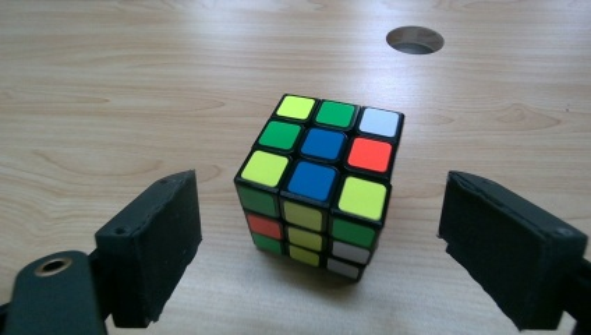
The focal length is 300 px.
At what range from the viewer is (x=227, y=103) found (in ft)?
0.760

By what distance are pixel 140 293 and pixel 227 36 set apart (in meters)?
0.281

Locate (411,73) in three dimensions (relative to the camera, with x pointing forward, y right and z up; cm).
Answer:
(24.1, 9.4, 7.5)

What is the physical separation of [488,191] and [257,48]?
0.248 m

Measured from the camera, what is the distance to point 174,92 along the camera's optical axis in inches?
9.66

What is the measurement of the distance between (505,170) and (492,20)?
0.189 m

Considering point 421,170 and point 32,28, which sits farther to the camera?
point 32,28

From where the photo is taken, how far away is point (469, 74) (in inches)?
9.26

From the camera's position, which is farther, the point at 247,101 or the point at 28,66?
the point at 28,66

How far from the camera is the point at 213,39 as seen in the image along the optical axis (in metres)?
0.295

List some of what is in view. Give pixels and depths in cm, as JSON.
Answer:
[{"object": "puzzle cube", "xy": [319, 187], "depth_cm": 11.1}]

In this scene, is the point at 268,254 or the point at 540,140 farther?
the point at 540,140

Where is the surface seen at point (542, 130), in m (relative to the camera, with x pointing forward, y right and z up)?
(0.194, 0.160, 0.024)

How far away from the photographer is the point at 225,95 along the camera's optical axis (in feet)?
0.782

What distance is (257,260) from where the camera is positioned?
0.153m

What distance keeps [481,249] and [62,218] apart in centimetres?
20.9

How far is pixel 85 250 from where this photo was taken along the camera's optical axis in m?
0.161

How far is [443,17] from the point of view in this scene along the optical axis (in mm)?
295
